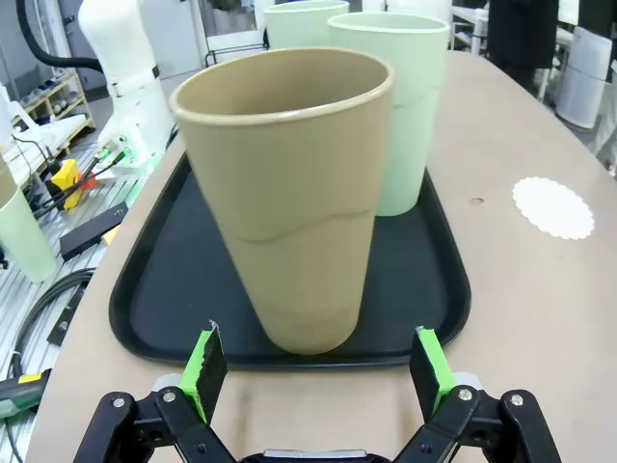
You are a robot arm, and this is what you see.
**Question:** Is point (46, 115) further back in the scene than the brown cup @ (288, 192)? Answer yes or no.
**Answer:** Yes.

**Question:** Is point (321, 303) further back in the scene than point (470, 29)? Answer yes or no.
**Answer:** No.

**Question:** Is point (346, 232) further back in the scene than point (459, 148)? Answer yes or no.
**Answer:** No.

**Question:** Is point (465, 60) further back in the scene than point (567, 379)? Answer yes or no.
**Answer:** Yes.

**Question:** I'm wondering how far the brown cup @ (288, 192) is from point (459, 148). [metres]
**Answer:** Approx. 0.332 m.

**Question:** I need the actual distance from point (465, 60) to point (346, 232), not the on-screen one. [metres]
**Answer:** Approx. 0.725 m.

